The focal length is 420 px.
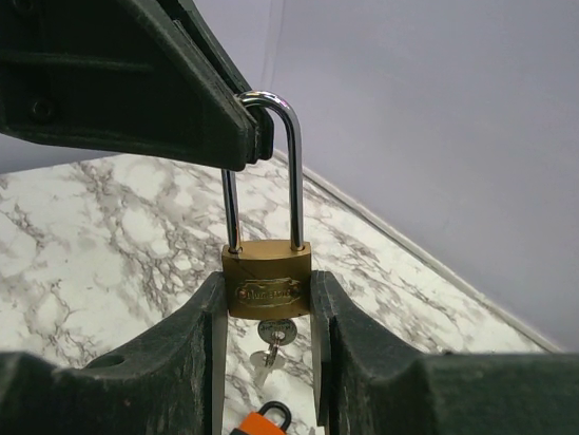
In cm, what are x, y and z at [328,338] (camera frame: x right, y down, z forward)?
(0.8, 2.6, 8.9)

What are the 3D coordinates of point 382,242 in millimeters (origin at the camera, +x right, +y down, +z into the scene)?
(160, 43, 715)

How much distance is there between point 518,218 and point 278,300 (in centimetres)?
60.0

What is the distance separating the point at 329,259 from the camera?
638 mm

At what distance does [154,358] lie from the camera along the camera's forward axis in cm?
6.9

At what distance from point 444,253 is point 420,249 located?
4.1 centimetres

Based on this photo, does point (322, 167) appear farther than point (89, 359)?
Yes

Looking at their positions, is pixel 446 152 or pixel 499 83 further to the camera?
pixel 446 152

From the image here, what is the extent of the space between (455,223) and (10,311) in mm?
623

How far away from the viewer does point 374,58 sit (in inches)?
27.78

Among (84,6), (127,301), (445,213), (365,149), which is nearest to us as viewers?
(84,6)

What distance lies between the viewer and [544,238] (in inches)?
23.16

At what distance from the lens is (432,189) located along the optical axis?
0.692 meters

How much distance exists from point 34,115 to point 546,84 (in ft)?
1.974

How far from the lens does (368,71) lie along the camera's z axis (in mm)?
719

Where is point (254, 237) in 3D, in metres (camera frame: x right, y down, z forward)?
(-0.053, 0.030, 0.637)

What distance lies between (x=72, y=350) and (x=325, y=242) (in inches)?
15.40

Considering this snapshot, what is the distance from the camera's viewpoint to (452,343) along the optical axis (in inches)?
21.82

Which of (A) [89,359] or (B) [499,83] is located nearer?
(A) [89,359]

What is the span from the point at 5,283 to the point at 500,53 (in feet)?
2.247

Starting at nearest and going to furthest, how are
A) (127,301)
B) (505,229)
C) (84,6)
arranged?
(84,6)
(127,301)
(505,229)

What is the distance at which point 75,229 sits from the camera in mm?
553

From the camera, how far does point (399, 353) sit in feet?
0.230
